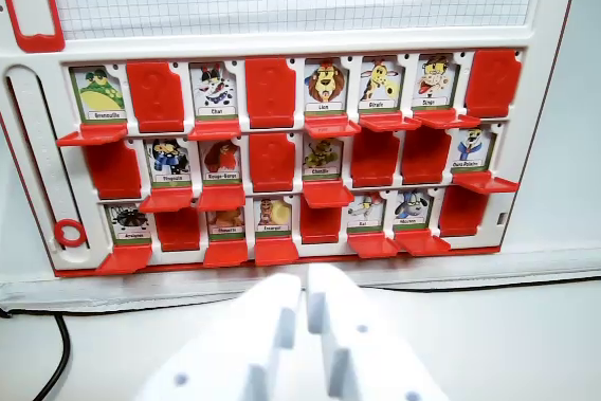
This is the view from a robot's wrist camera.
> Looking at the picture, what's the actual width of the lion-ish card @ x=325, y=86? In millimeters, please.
~24 millimeters.
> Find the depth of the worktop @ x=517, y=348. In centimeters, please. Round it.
~27 centimeters.
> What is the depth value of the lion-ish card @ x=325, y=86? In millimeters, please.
~213 millimeters.
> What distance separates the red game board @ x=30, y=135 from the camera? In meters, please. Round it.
~0.21 meters.
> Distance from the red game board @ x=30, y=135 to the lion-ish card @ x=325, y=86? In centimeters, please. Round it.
~17 centimeters.
